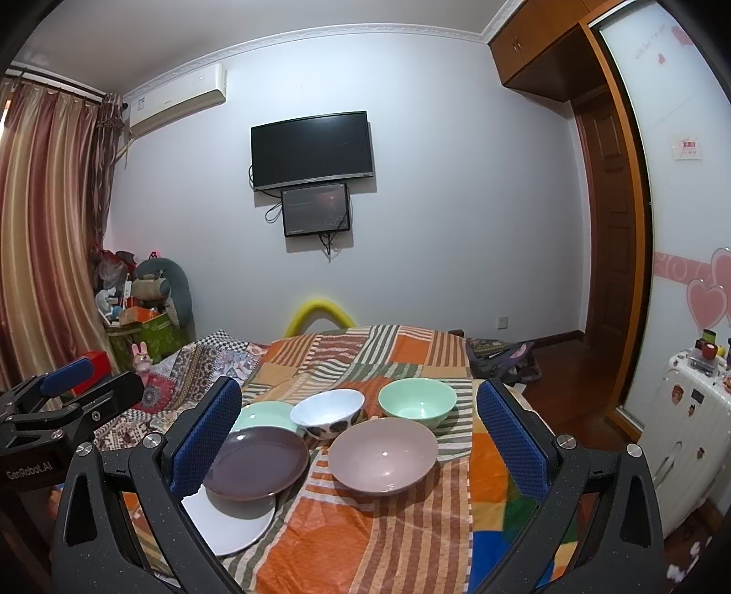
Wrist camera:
The spot at x=295, y=324 or the spot at x=312, y=384: which one is nearer the camera?
spot at x=312, y=384
depth of the spot at x=119, y=268 relative to the spot at x=310, y=362, how much more
In metres, please. Number only.
0.54
From the camera, how far is the spot at x=368, y=64 in metres? Number only.
1.39
What distance is the spot at x=352, y=296 from the camera at in metres? Number only.
1.76
Quick one: depth of the spot at x=304, y=84 in metres? Number only.
1.42
